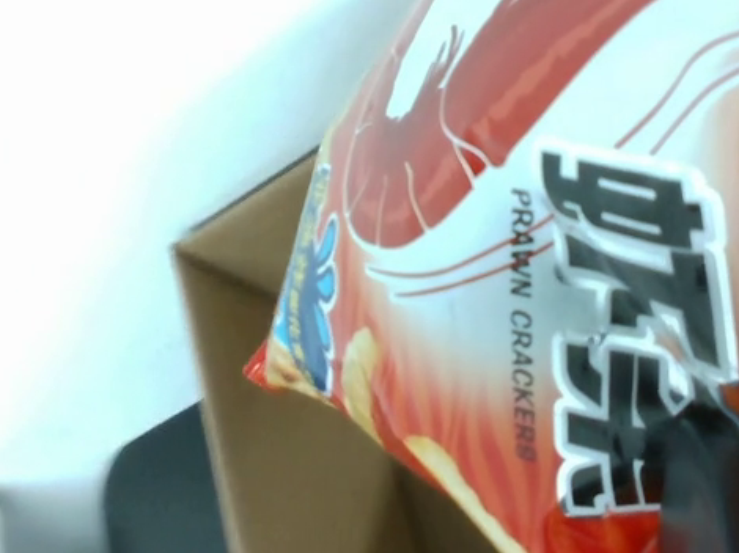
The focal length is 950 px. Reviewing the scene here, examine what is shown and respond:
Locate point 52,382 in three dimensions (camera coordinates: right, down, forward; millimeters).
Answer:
(-164, 55, 500)

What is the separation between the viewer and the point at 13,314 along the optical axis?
44.2cm

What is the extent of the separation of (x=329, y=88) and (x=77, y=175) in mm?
104

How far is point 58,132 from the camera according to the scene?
13.88 inches

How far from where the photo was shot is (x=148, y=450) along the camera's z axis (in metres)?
0.57

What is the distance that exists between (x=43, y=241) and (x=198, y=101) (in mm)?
101

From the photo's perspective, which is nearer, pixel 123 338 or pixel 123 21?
pixel 123 21

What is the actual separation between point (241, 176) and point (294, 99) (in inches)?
1.85

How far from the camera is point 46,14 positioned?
308mm

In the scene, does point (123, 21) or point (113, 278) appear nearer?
point (123, 21)

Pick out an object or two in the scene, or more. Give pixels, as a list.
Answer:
- bag [623, 223]

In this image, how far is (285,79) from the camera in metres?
0.35

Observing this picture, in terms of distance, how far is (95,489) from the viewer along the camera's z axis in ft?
2.04

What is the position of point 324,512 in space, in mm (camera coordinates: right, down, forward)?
(-18, 93, 378)

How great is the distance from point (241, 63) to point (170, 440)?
291 mm

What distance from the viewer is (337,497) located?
15.48 inches

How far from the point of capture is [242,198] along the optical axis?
1.324 feet
